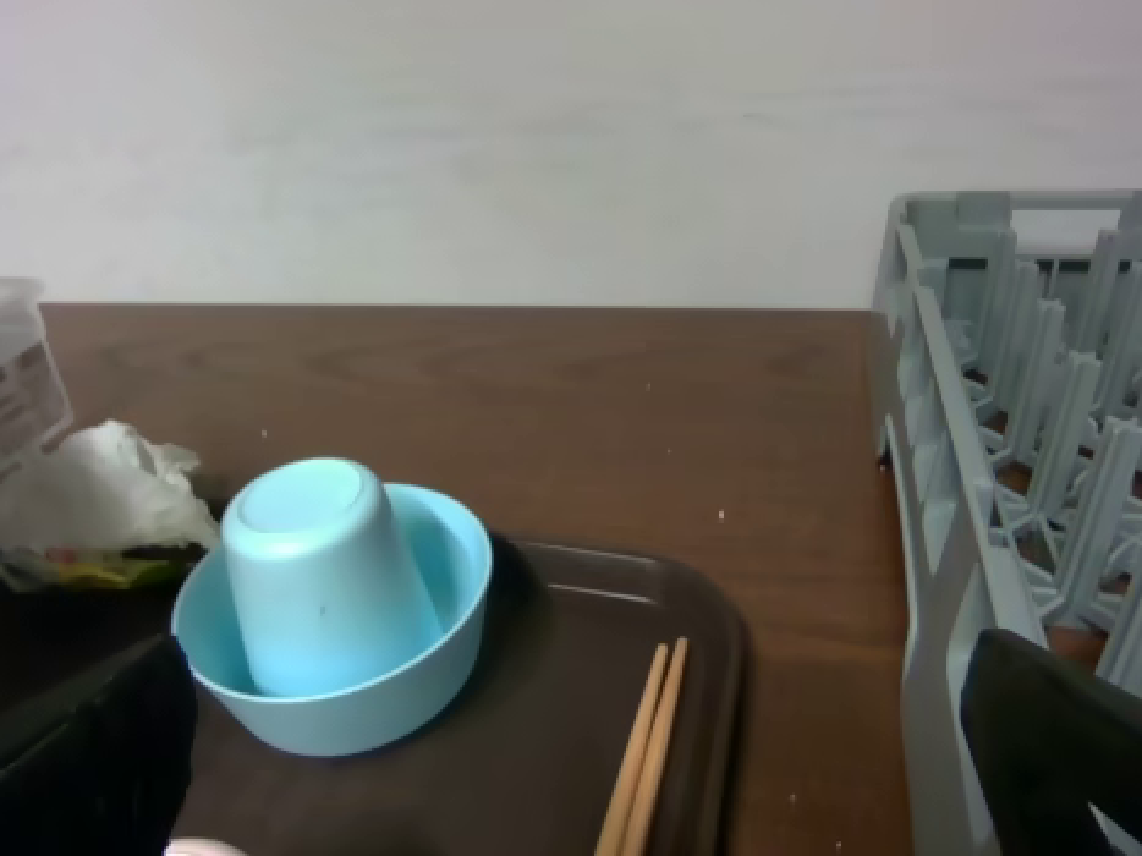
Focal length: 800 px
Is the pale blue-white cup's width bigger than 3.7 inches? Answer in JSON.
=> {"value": false}
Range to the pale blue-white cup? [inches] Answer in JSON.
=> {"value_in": 10.5}
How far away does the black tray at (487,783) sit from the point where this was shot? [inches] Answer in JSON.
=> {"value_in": 10.8}
